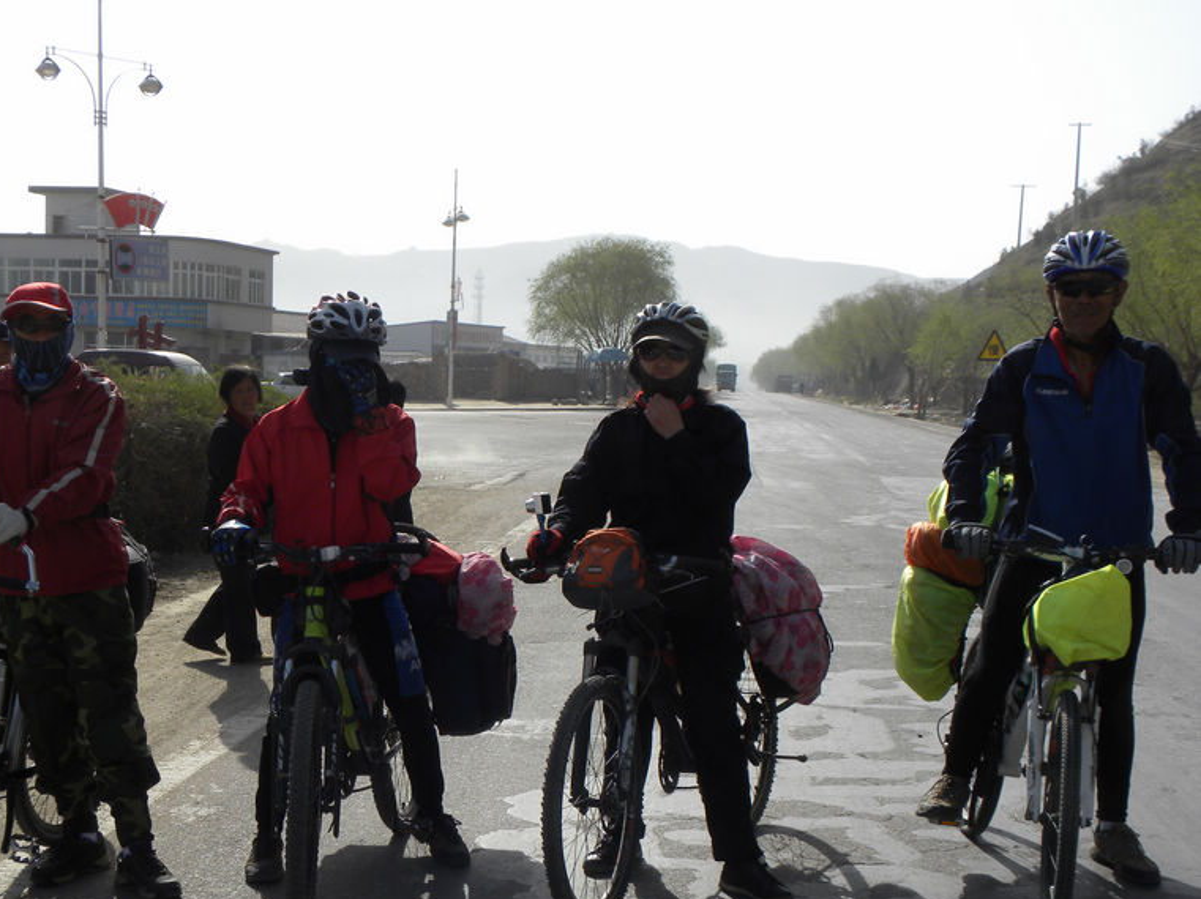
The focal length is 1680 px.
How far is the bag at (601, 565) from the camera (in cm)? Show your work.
Endpoints: (563, 571), (648, 571)
True size ≈ 22.1 cm
Size in pixels = 648 - 563 = 85 px
Depth = focal length · true size / size in pixels = 1680 · 22.1 / 85 = 436.8 cm
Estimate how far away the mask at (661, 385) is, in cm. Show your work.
Endpoints: (628, 371), (701, 373)
True size ≈ 19.8 cm
Size in pixels = √((701 - 628)² + (373 - 371)²) = 73 px
Depth = focal length · true size / size in pixels = 1680 · 19.8 / 73 = 455.7 cm
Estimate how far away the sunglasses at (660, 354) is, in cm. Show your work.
Endpoints: (635, 351), (691, 355)
True size ≈ 15.3 cm
Size in pixels = √((691 - 635)² + (355 - 351)²) = 56 px
Depth = focal length · true size / size in pixels = 1680 · 15.3 / 56 = 459.0 cm
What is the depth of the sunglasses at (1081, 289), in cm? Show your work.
Endpoints: (1051, 289), (1119, 286)
True size ≈ 17.8 cm
Size in pixels = √((1119 - 1051)² + (289 - 286)²) = 68 px
Depth = focal length · true size / size in pixels = 1680 · 17.8 / 68 = 439.8 cm
